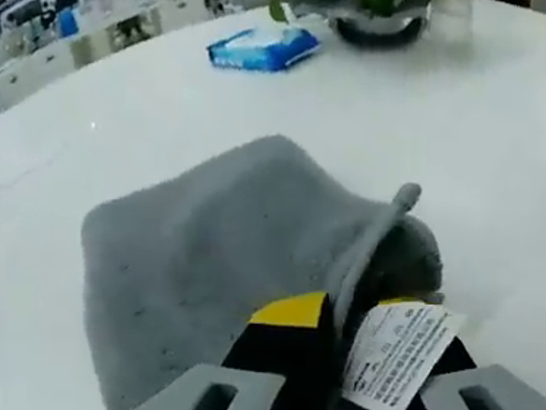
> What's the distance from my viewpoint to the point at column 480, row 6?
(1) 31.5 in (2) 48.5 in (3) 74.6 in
1
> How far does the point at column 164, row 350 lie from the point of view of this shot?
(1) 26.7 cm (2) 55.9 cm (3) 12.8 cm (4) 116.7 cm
3
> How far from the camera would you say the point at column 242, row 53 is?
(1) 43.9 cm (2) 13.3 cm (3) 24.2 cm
1
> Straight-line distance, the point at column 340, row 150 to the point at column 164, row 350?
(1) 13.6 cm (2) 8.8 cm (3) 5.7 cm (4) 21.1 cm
4
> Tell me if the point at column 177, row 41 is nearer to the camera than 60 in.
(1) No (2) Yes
2
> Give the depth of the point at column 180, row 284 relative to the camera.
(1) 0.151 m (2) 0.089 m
1
